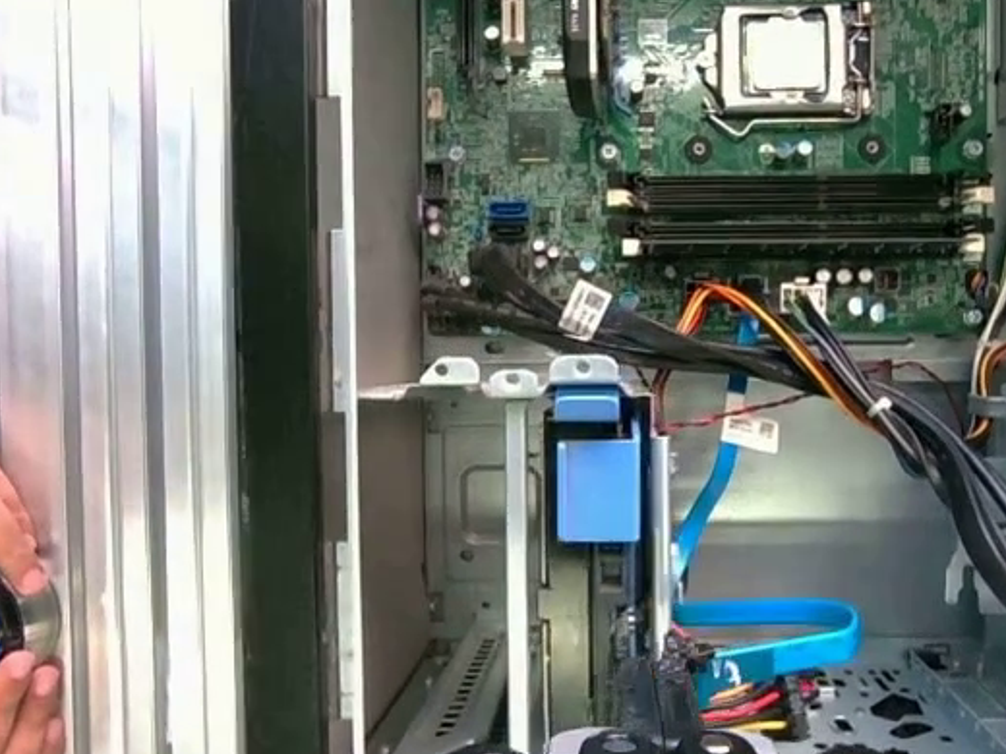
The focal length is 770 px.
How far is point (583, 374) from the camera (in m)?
0.194
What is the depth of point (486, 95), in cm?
33.0
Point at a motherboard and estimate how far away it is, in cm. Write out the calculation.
Location: (676, 101)
Opposite edges: (426, 126), (987, 126)
Span in pixels = 987 - 426 = 561 px
Physical span: about 24.2 cm
Depth = focal length * physical span / span in pixels = 770 * 24.2 / 561 = 33.2 cm
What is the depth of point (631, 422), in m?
0.202
